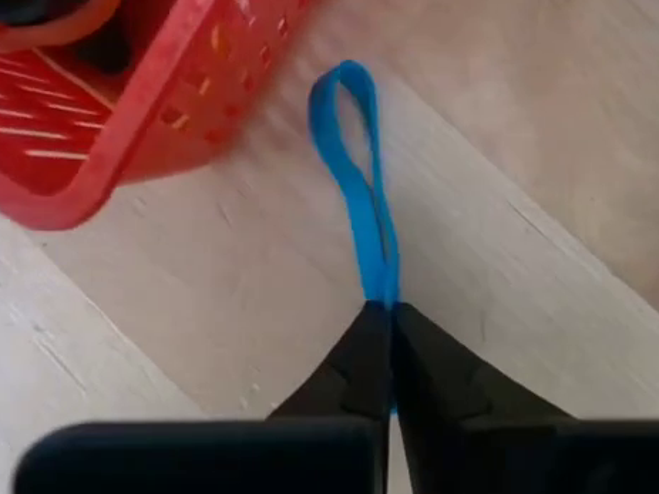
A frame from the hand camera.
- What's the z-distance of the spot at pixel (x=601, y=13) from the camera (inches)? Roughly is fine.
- 4 in.
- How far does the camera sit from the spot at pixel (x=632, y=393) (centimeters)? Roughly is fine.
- 10 cm.
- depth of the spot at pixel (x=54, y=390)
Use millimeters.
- 114 mm.
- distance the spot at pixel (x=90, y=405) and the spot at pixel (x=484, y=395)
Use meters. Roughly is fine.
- 0.10 m.
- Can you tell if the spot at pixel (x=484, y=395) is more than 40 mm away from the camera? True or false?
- True.
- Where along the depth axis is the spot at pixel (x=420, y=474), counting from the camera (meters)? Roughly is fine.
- 0.08 m.
